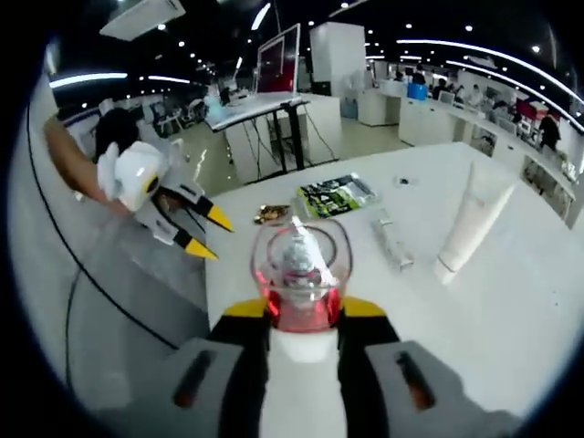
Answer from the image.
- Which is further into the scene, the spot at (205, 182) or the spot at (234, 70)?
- the spot at (234, 70)
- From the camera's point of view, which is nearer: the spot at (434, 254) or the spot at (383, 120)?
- the spot at (434, 254)
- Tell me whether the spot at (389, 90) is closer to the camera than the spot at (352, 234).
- no
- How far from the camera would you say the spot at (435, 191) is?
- roughly 1.3 ft
